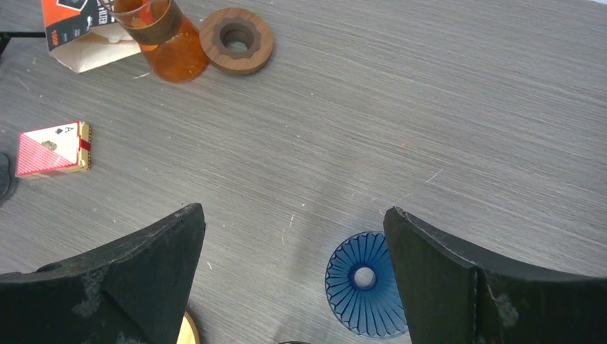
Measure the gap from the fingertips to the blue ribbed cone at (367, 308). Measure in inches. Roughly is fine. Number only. 8
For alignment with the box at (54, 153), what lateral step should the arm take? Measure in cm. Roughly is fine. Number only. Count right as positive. -33
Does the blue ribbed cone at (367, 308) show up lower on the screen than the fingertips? yes
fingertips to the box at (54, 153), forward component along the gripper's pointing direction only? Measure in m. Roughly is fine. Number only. 0.21
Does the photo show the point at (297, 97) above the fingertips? yes
